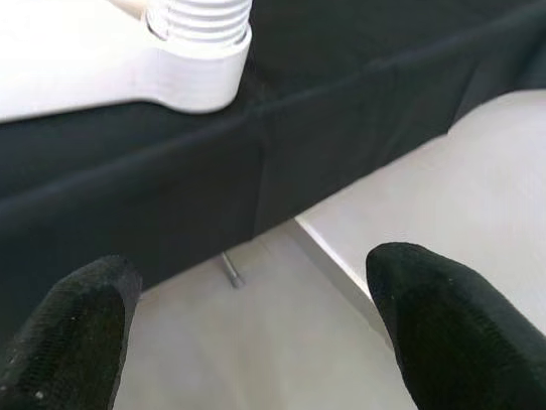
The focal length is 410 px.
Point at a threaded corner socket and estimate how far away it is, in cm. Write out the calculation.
Location: (200, 36)
Edges: (145, 12), (249, 12)
Size in the image = 249 − 145 = 104 px
True size ≈ 5.1 cm
Distance = focal length × true size ÷ size in the image = 410 × 5.1 ÷ 104 = 20.1 cm
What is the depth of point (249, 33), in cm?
21.0
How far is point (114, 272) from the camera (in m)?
0.088
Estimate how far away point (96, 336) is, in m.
0.074
